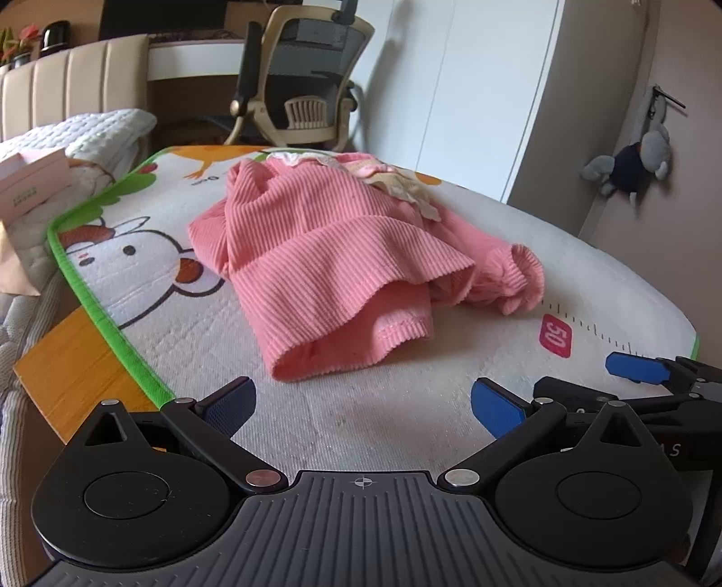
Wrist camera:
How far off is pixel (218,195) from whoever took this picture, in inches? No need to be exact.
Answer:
Approximately 15in
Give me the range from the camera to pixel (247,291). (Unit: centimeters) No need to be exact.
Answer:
Approximately 21cm
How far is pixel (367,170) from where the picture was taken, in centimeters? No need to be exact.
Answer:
Approximately 36cm
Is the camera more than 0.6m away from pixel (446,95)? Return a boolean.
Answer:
True
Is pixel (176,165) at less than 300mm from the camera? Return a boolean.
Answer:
False
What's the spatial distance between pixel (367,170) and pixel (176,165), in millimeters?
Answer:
Approximately 366mm
